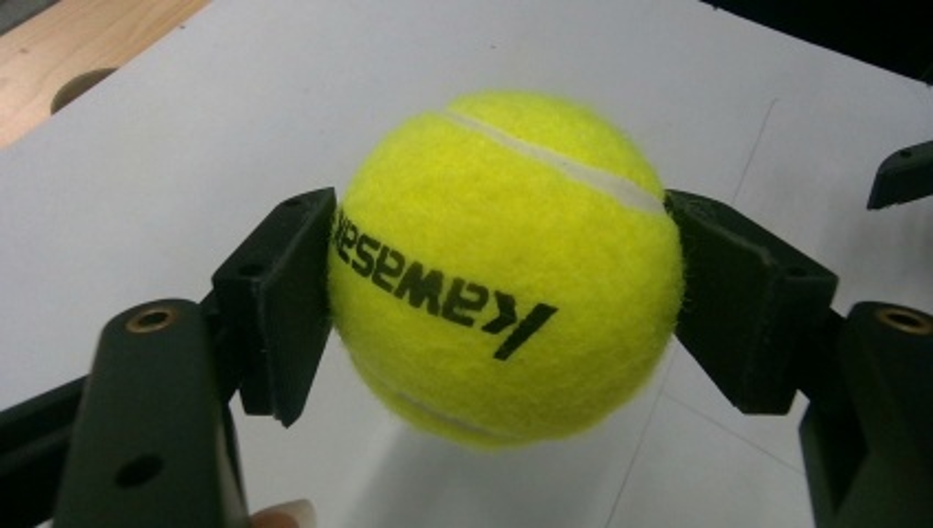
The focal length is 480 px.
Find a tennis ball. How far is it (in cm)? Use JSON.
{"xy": [507, 273], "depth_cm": 7.9}
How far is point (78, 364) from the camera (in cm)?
17.5
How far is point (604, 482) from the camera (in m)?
0.17
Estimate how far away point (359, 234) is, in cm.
9.0
